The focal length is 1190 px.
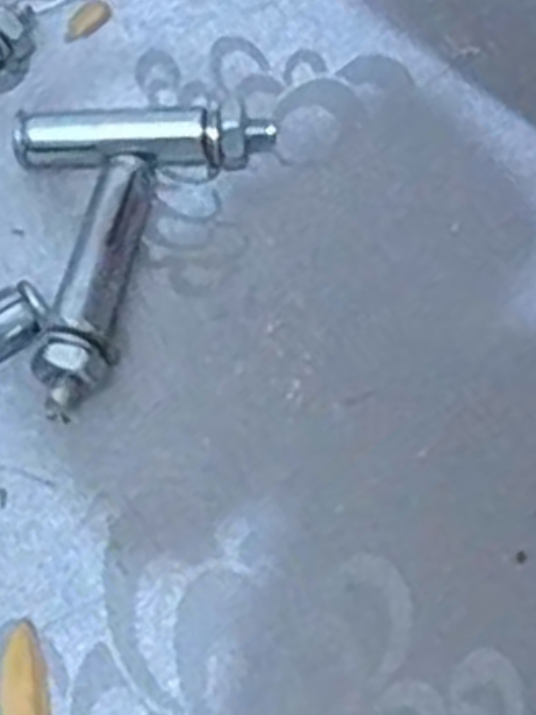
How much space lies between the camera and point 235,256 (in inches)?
10.00

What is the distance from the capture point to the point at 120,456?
0.781ft

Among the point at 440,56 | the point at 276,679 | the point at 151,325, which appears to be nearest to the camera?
the point at 276,679

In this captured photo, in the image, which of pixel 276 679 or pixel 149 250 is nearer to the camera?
pixel 276 679

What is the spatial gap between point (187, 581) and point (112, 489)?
0.023m

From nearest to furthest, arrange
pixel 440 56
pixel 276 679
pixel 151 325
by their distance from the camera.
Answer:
pixel 276 679
pixel 151 325
pixel 440 56

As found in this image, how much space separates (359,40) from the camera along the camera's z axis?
0.275 meters

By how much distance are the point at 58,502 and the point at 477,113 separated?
4.96 inches

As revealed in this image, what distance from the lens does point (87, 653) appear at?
224 millimetres

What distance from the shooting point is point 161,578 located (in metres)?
0.230

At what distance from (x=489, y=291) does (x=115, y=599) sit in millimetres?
98

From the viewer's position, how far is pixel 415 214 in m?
0.260

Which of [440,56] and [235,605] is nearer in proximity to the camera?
[235,605]

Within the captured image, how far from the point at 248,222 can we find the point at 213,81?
0.037 metres

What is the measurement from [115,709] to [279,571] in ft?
0.125

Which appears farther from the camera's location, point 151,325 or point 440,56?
point 440,56

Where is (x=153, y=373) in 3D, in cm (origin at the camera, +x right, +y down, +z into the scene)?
(-2.3, 0.3, 24.4)

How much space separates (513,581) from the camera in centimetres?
23.4

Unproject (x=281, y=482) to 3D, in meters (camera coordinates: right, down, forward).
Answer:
(0.002, 0.024, 0.238)

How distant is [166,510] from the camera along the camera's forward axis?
0.770 ft

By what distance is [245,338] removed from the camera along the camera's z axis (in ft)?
0.813

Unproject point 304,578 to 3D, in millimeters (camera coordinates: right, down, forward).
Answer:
(6, 40, 232)

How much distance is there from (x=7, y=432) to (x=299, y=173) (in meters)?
0.084
